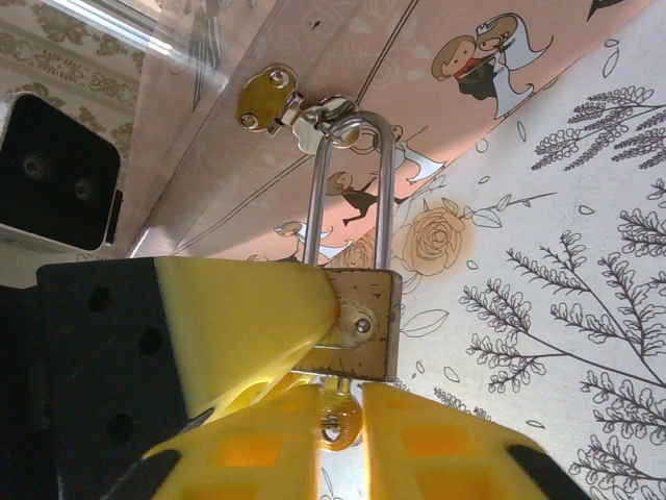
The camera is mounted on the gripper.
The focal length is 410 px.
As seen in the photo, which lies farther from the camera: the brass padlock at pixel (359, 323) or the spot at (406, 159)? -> The spot at (406, 159).
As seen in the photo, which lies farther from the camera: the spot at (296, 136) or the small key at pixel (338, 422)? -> The spot at (296, 136).
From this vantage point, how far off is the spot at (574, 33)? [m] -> 0.117 m.
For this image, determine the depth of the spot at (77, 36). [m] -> 0.626 m.
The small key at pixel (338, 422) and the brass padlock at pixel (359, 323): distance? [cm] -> 2.4 cm.
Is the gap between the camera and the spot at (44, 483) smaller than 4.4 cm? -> Nope.
